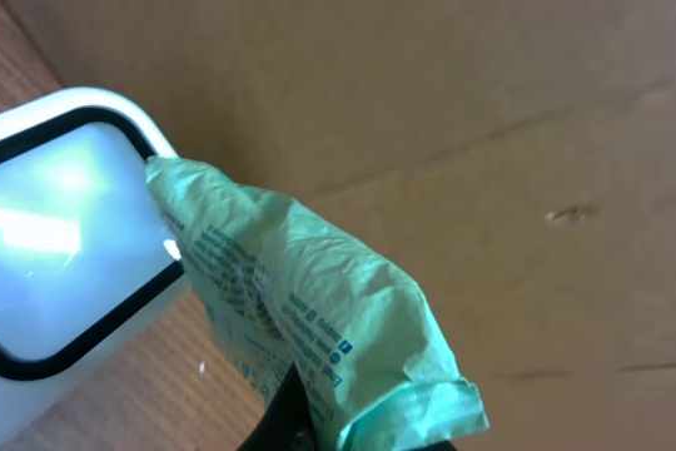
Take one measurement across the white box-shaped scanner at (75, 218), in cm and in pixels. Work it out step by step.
True span ~ 10.5 cm
Edge pixels: (75, 89), (75, 385)
Span in the image = 385 - 89 = 296 px
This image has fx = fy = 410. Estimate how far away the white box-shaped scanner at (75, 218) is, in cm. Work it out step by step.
Distance from the camera = focal length * true span / span in the image = 410 * 10.5 / 296 = 14.5 cm
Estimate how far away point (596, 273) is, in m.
0.184
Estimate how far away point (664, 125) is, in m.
0.146
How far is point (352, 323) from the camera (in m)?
0.074
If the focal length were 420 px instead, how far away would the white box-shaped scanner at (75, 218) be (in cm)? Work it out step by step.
Distance from the camera = focal length * true span / span in the image = 420 * 10.5 / 296 = 14.9 cm
